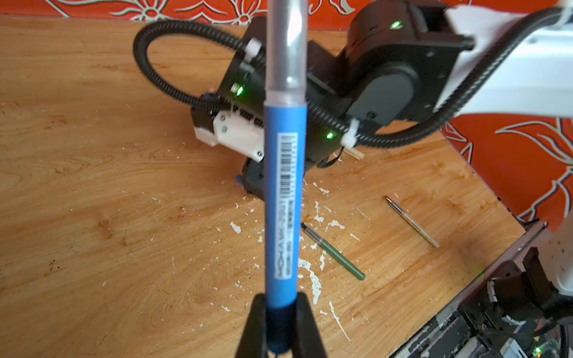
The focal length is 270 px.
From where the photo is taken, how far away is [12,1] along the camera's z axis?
453 mm

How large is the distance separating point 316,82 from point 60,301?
34.1 cm

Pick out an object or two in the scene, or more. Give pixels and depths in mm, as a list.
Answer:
- blue pen (284, 194): 76 mm
- tan pen (412, 223): 522 mm

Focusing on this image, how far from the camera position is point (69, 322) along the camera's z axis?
0.288 metres

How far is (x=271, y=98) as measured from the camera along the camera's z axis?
6.8 cm

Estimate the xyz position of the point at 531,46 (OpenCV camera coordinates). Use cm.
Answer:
(15.3, -7.7, 16.4)

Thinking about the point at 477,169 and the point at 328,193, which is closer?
the point at 328,193

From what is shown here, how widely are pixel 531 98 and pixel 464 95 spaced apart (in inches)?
2.43

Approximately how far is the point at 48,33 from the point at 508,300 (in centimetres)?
90.2

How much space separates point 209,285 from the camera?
0.353 meters

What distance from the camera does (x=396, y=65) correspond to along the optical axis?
0.169 m

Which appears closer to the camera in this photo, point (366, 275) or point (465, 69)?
point (465, 69)

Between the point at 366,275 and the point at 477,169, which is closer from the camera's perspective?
the point at 366,275

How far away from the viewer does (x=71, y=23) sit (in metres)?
0.484

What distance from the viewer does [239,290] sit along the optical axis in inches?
14.23

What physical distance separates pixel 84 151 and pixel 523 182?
0.942 metres

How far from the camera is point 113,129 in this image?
409mm

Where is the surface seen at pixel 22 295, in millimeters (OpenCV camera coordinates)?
(-277, 113, 286)
